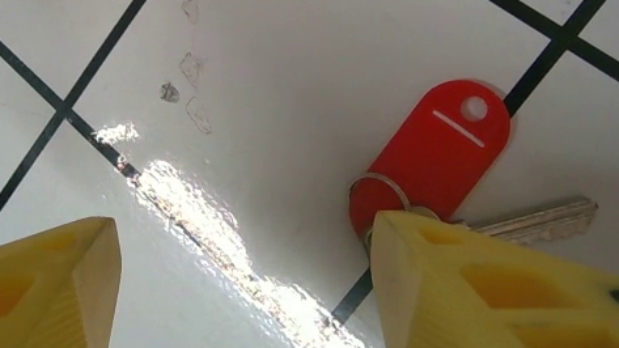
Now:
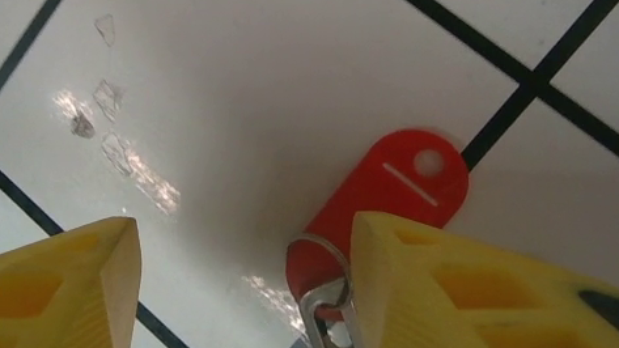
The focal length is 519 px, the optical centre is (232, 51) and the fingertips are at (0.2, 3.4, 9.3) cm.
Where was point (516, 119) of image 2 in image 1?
[550, 70]
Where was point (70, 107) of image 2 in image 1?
[159, 77]
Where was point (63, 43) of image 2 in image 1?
[154, 24]
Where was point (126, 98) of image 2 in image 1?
[207, 67]
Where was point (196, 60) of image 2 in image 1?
[268, 32]
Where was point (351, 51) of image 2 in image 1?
[401, 17]
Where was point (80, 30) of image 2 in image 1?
[169, 12]
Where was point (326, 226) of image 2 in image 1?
[387, 166]
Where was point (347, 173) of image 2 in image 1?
[403, 120]
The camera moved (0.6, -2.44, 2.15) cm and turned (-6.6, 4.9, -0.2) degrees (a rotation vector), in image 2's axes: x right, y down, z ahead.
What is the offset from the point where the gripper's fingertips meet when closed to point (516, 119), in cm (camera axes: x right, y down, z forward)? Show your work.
In image 1: (550, 70)
Lens distortion: small
With the camera's turn undone = (550, 70) rotated by (6.6, -4.9, 0.2) degrees = (492, 12)
Parallax in y = 12 - 119 = -107 px
Pixels from centre = 12 - 51 = -39 px
Depth = (focal length * move down - pixels from centre * move ahead) / parallax = (519 * (-2.44) - (-39) * 2.15) / (-107) = (-1266.36 - (-83.85)) / (-107) = -1182.51 / (-107) = 11.1 cm
Right of the camera = (x - centre x) * depth / focal length = (516 - 232) * 11.1 / 519 = 6.1 cm
Down from the camera = (y - centre y) * depth / focal length = (119 - 51) * 11.1 / 519 = 1.5 cm
From the fingertips = (right, down, depth) - fingertips = (6.1, 1.5, 11.1) - (0.2, 3.4, 9.3) = (5.9, -1.9, 1.8) cm
Between the fingers? no
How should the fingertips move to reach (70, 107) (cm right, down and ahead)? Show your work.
In image 1: (159, 77)
Lens distortion: small
With the camera's turn undone = (159, 77) rotated by (6.6, -4.9, 0.2) degrees = (113, 17)
Parallax in y = 17 - 107 = -90 px
Pixels from centre = 17 - 51 = -34 px
Depth = (focal length * move down - pixels from centre * move ahead) / parallax = (519 * (-2.44) - (-34) * 2.15) / (-90) = (-1266.36 - (-73.1)) / (-90) = -1193.26 / (-90) = 13.3 cm
Right of the camera = (x - centre x) * depth / focal length = (70 - 232) * 13.3 / 519 = -4.2 cm
Down from the camera = (y - centre y) * depth / focal length = (107 - 51) * 13.3 / 519 = 1.4 cm
From the fingertips = (right, down, depth) - fingertips = (-4.2, 1.4, 13.3) - (0.2, 3.4, 9.3) = (-4.4, -2.0, 4.0) cm
Between the fingers? no
